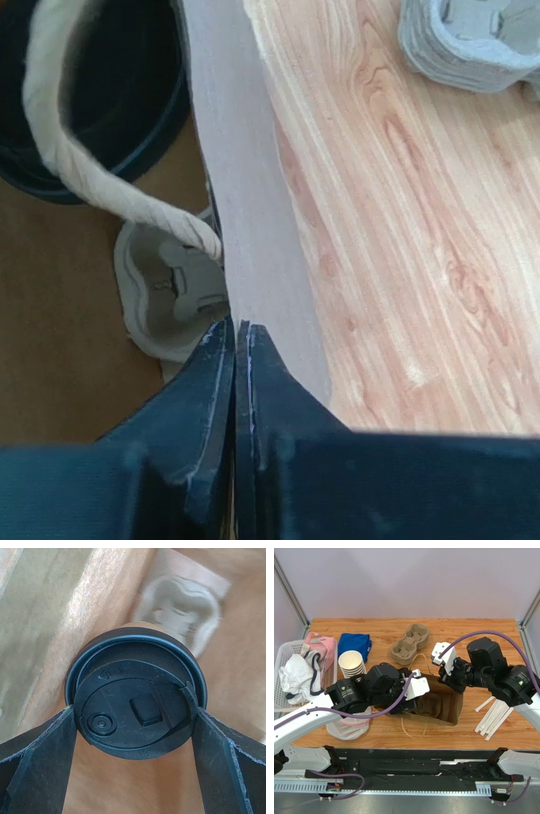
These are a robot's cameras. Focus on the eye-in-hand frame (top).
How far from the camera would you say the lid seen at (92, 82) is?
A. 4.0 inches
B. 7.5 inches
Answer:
B
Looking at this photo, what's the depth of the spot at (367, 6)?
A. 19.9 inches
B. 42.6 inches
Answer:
A
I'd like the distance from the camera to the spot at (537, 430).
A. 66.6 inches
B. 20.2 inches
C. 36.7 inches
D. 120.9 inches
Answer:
B
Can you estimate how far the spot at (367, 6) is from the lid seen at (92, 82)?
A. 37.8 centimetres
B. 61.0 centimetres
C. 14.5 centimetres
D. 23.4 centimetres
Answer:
A
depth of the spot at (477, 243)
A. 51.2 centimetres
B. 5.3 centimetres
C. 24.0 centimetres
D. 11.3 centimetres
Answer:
A
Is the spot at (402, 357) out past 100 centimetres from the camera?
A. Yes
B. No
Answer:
B
